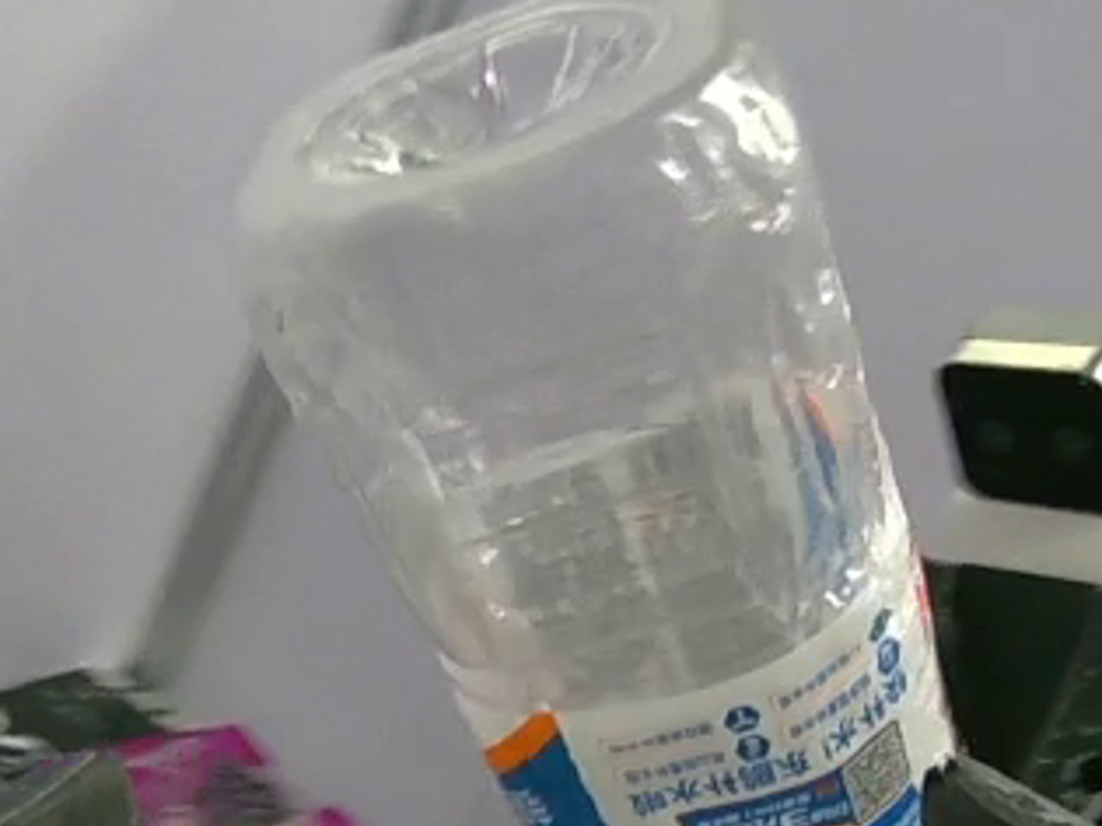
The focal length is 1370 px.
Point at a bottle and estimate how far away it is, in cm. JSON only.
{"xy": [547, 302], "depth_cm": 13.6}
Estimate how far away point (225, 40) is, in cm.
77.0
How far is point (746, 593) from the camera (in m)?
0.16
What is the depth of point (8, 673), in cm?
95.6
